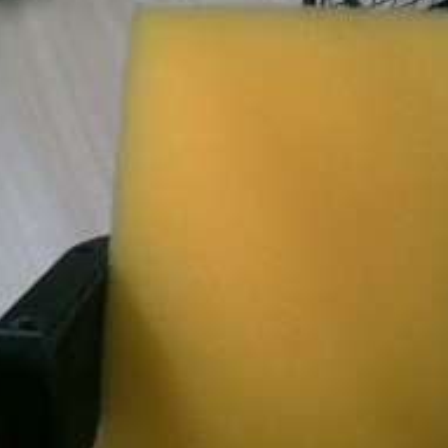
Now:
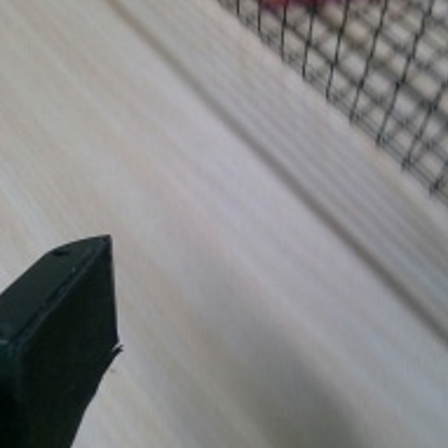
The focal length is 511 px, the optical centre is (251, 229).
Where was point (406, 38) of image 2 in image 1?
out of view
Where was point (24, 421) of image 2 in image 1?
on the gripper
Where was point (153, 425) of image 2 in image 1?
out of view
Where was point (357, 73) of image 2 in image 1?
out of view
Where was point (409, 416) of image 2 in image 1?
out of view
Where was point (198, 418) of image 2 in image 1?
out of view
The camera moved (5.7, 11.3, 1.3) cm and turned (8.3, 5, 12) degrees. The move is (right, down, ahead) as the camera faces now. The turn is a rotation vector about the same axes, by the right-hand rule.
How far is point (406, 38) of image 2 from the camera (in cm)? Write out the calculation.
In image 1: out of view, so can't triangulate
Estimated depth ~ 21.0 cm
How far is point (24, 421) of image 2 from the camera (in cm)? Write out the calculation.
In image 1: it moves with the camera, so can't triangulate
Estimated depth ~ 6.5 cm
